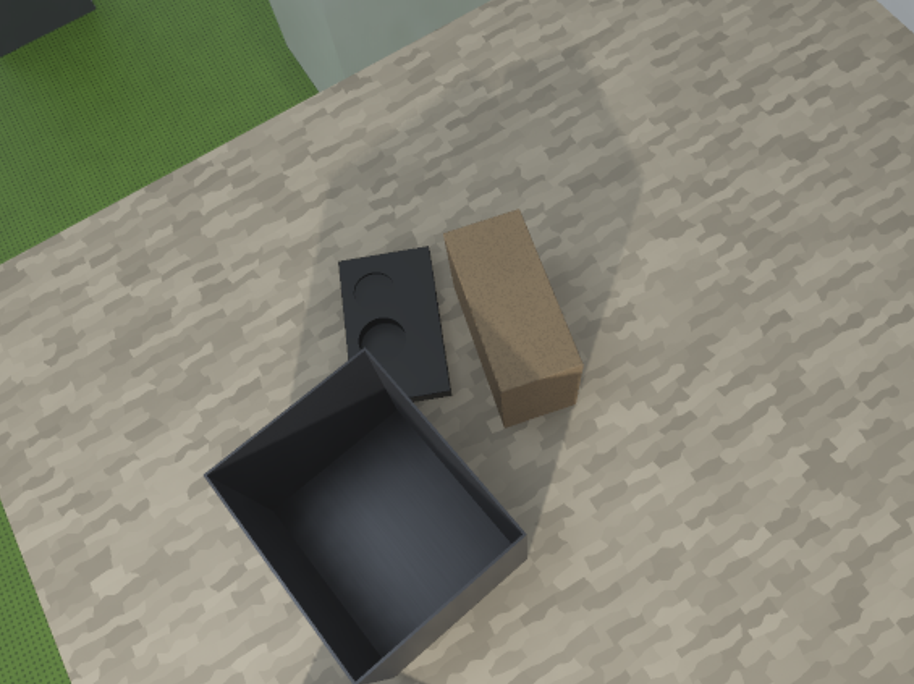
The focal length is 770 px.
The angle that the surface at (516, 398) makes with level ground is 90°.
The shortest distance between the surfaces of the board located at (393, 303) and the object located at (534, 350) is 1.7 centimeters.
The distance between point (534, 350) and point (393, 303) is 17.0 centimeters.
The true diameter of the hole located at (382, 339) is 4.2 centimeters.
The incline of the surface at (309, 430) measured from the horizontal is 90°.
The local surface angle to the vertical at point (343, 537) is 90°.
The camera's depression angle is 68°.
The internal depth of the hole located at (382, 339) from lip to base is 1.3 centimeters.
